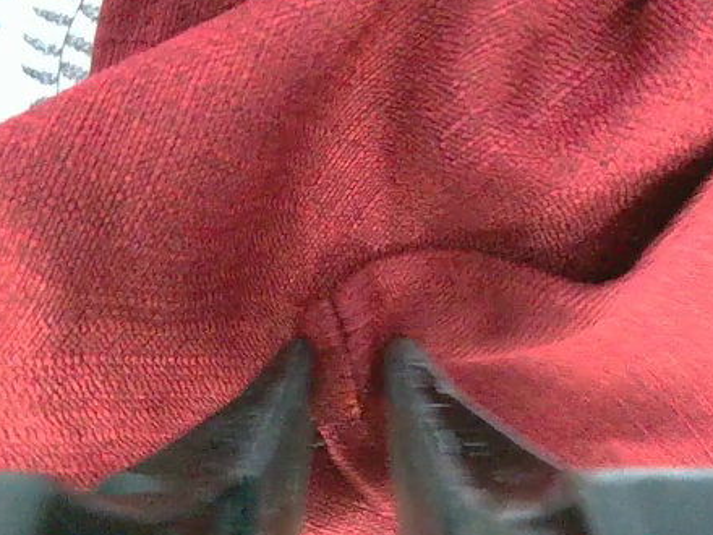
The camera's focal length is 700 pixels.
The point at 57,174 and the maroon napkin at pixel 631,195: which one is nearer to the camera?
[1] the maroon napkin at pixel 631,195
[2] the point at 57,174
[2] the point at 57,174
Estimate depth: the point at 298,46.
[1] 16.4 cm
[2] 26.3 cm
[3] 10.2 cm
[3] 10.2 cm
Where along the depth axis is the point at 34,190, counting from the camera?
[1] 20.7 cm
[2] 9.8 cm
[3] 43.4 cm
[2] 9.8 cm
how far the maroon napkin at pixel 631,195 from the point at 57,174
[1] 9.3 cm
[2] 13.8 cm
[1] 9.3 cm
Using depth, how far is the point at 183,248 from the point at 206,209?
0.8 cm
Measure the straight-line distance from the point at 34,190 to the point at 298,46.
[1] 7.5 cm
[2] 4.3 cm
[2] 4.3 cm
I want to know how far the point at 477,252 is from the point at 676,438.
[1] 10.9 cm
[2] 6.7 cm
[3] 4.2 cm
[2] 6.7 cm
depth from camera for the point at 183,248
[1] 2.4 cm
[2] 11.2 cm
[3] 6.7 cm
[4] 4.1 cm
[2] 11.2 cm
